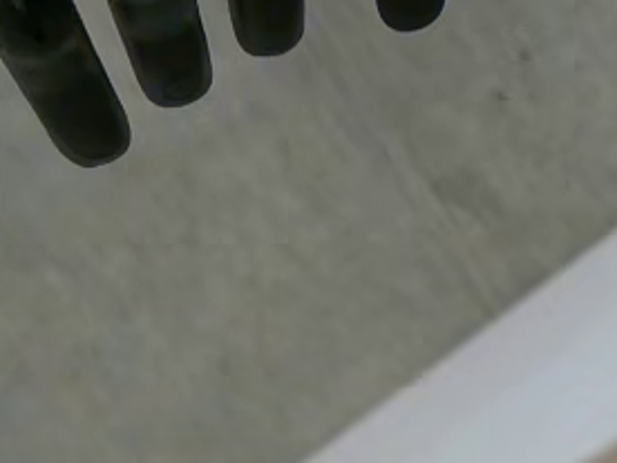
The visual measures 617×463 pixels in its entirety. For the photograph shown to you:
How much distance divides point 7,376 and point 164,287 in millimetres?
132

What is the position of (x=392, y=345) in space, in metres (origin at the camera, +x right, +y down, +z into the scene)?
(0.068, 0.092, 0.707)

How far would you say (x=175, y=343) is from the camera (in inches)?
27.21

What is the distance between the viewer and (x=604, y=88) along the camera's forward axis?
727 millimetres

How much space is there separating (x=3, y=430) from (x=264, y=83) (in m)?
0.326

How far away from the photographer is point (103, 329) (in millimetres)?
686

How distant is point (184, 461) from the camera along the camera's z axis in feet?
2.265

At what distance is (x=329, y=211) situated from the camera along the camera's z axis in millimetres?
703

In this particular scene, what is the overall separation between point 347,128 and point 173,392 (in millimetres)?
246

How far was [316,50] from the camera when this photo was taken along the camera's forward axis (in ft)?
2.304

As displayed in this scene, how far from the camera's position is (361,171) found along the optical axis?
0.706 meters

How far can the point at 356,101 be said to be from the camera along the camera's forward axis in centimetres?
70.6

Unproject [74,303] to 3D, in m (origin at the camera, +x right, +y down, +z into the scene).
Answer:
(-0.172, 0.055, 0.683)

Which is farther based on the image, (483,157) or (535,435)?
(483,157)

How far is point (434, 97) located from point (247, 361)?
0.841 ft

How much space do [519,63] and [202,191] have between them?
273mm

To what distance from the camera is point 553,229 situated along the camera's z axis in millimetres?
722

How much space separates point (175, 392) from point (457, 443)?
253 millimetres

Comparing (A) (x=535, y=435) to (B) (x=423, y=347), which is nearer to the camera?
(A) (x=535, y=435)

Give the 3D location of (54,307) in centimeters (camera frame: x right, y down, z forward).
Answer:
(-18.6, 5.8, 68.2)
